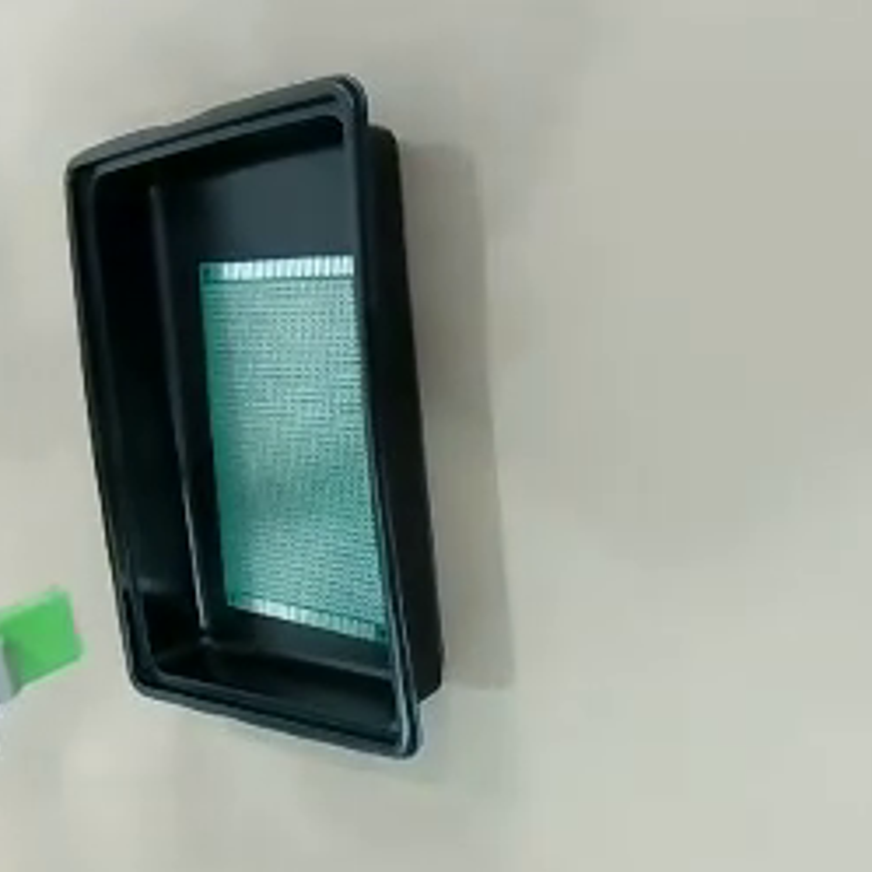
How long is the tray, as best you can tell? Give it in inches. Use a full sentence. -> The span of the tray along its longest direction is 7.5 inches.
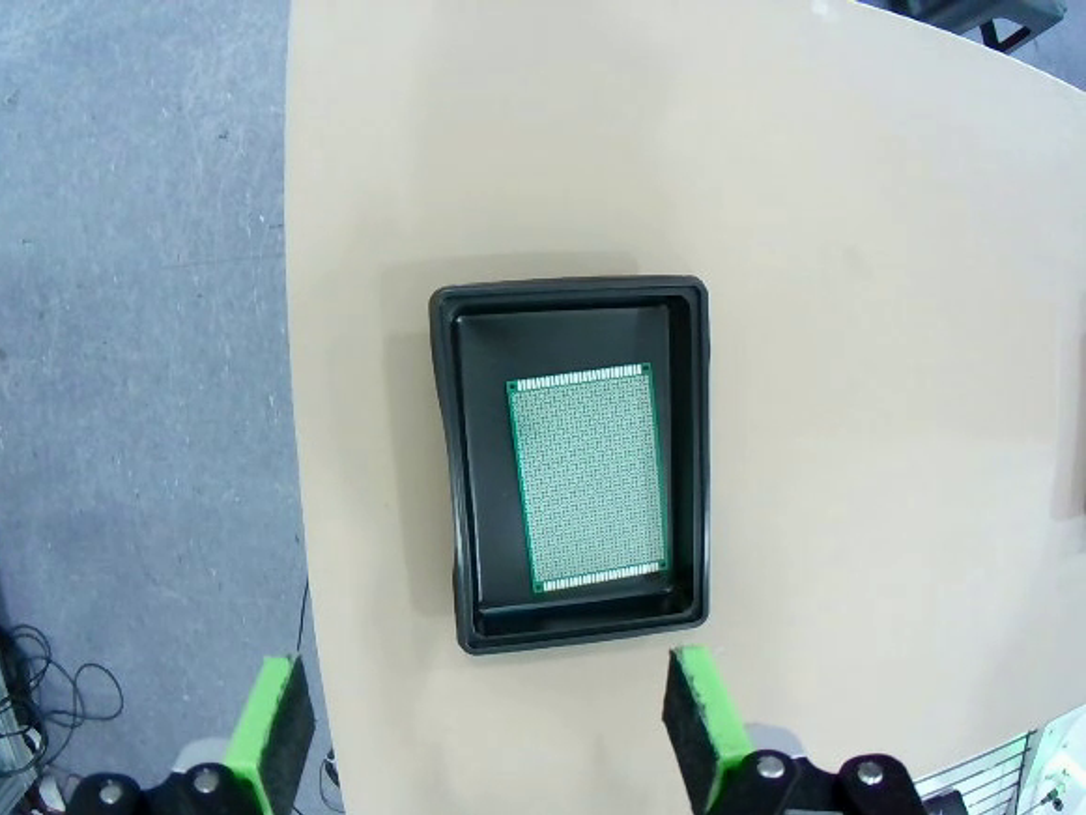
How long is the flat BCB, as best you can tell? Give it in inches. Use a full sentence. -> The span of the flat BCB along its longest direction is 4.6 inches.
